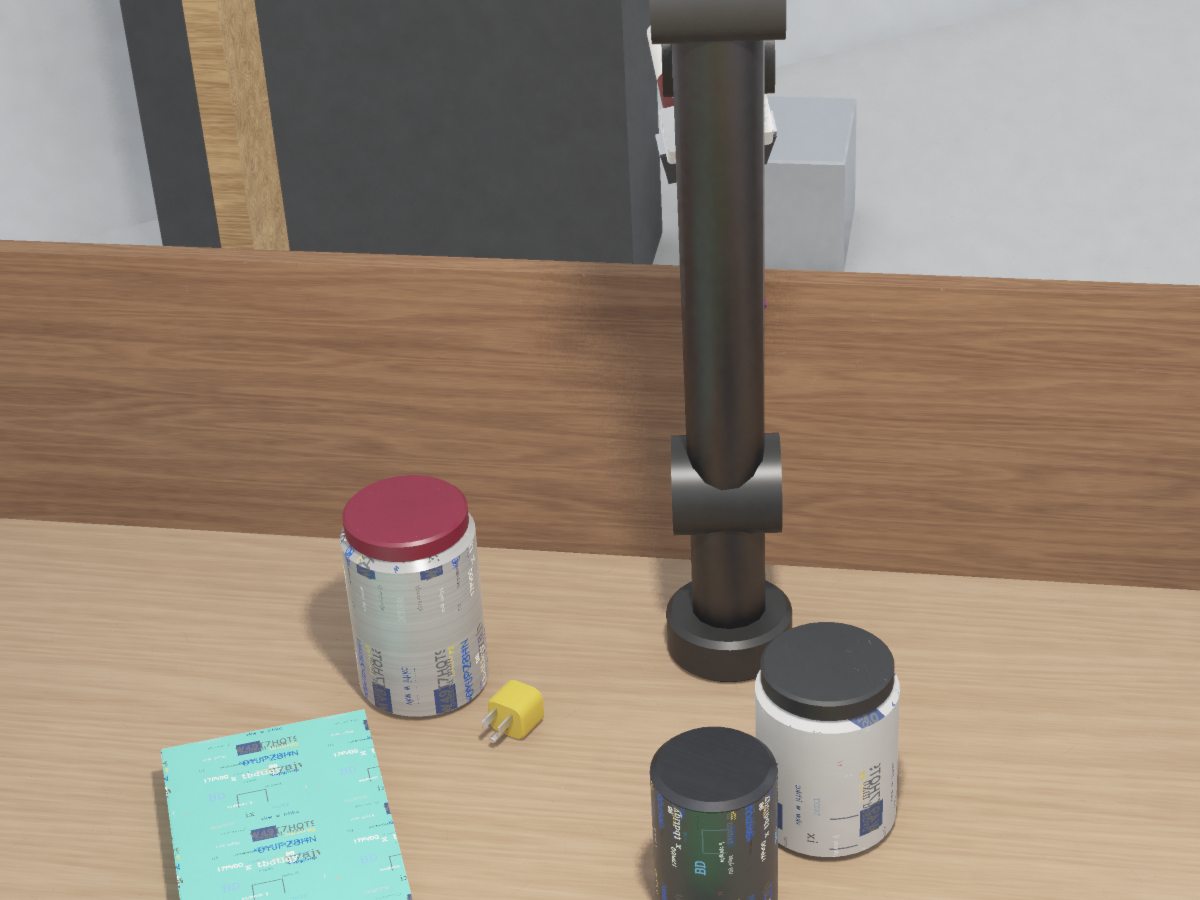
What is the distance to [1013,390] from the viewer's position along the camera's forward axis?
5.627 feet

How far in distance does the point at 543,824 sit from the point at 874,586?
1.095ft

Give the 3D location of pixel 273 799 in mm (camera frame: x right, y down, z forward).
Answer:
(-206, 221, 1404)

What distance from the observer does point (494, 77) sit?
343.5 centimetres

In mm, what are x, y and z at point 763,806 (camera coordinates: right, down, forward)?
(94, 205, 1276)

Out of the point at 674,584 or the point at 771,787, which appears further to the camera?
the point at 674,584

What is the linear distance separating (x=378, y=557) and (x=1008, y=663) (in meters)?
0.440

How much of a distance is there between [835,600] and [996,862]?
28.2cm

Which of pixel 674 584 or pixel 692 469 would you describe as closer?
pixel 692 469

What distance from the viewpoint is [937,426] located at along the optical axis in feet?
5.723

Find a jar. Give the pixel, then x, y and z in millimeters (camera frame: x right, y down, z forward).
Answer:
[830,736], at (136, 170, 1317)

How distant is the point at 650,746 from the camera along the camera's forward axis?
1.473 m

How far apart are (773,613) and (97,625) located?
0.491 metres

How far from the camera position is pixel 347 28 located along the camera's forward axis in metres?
3.432

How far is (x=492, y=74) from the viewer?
343.3 cm

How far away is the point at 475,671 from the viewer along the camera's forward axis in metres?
1.507

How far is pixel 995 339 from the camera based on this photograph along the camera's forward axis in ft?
5.555
